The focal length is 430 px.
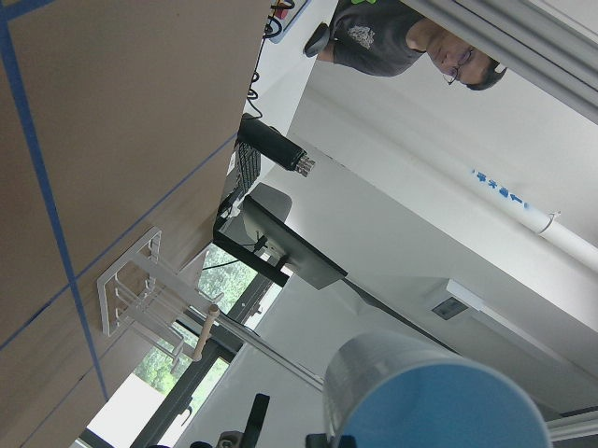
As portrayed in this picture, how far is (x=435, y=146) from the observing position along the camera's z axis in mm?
2544

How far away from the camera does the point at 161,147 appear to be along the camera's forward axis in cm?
58.1

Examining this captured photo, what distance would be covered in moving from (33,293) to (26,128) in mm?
244

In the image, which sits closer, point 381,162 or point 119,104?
point 119,104

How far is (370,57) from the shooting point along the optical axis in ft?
5.261

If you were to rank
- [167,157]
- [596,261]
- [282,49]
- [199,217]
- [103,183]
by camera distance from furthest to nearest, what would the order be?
1. [596,261]
2. [282,49]
3. [199,217]
4. [167,157]
5. [103,183]

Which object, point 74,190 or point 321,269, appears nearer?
point 74,190

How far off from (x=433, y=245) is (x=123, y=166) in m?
2.239

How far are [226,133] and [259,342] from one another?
2.727 feet

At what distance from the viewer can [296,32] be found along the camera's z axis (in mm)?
1101

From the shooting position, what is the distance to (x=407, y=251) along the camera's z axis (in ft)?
8.744

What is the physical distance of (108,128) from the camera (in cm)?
44.8

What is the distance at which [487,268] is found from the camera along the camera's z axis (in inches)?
96.33

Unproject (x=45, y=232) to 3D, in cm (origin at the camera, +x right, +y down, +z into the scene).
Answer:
(-26.8, 0.8, 45.8)

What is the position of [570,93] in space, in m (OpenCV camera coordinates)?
(0.305, -0.149, 0.486)

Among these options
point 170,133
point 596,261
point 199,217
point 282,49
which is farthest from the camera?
point 596,261

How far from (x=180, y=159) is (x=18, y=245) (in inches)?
10.99

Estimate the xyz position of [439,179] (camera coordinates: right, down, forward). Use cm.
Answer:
(84.3, -27.7, 260.4)

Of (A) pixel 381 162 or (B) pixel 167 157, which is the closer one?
(B) pixel 167 157

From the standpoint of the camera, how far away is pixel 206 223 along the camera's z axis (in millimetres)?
1013

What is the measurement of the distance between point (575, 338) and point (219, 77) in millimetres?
2669

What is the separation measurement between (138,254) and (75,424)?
2.049 ft

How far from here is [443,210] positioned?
2.496 m
